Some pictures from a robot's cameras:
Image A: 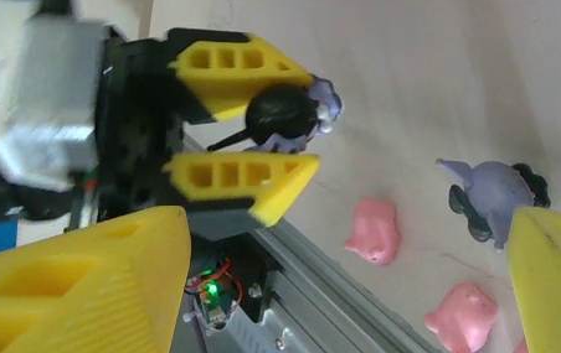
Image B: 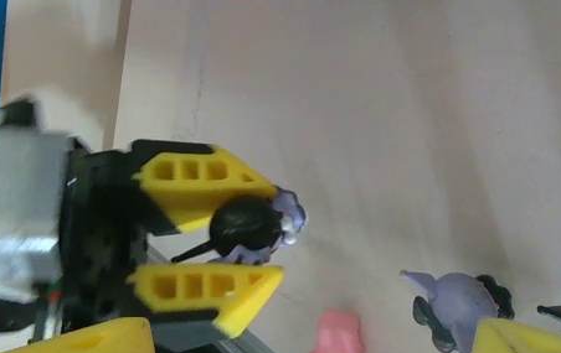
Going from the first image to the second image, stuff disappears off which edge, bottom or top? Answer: bottom
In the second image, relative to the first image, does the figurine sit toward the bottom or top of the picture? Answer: bottom
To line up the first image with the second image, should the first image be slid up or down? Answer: down
